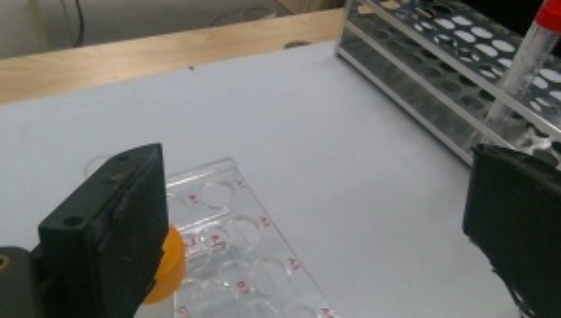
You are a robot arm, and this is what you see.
### Depth estimate for the point at (4, 37), please. [centimetres]
158.5

### Please tell me the depth of the point at (385, 22) as seen from the camera. [centimetres]
40.4

### Estimate depth: the point at (334, 46). [centimetres]
45.7

### Give the depth of the point at (278, 6) relative to the camera. [centimetres]
214.7

### How long would a straight line from the point at (385, 22) to the point at (339, 188) be in centimetres?
19.3

### How far off is the point at (50, 209) from whoever took this picture in centimetres?
25.1

### Now determine: the point at (339, 188) or the point at (426, 85), which is farther from the camera?
point at (426, 85)

